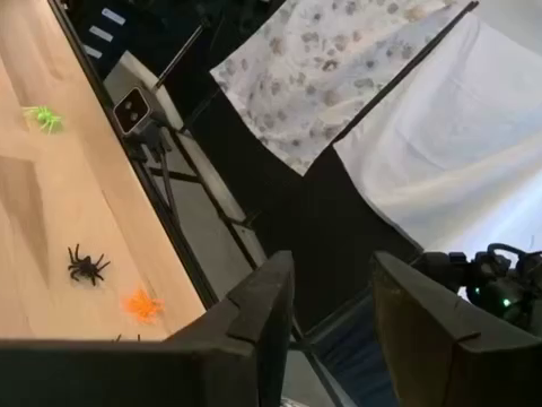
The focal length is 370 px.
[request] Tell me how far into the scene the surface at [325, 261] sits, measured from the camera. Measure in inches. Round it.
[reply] 82
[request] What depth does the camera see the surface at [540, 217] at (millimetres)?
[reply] 1408
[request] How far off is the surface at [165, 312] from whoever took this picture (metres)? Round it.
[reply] 0.30
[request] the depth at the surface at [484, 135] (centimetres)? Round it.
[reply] 157
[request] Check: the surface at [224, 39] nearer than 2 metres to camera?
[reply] Nope
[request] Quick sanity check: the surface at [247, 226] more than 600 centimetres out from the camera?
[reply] Nope
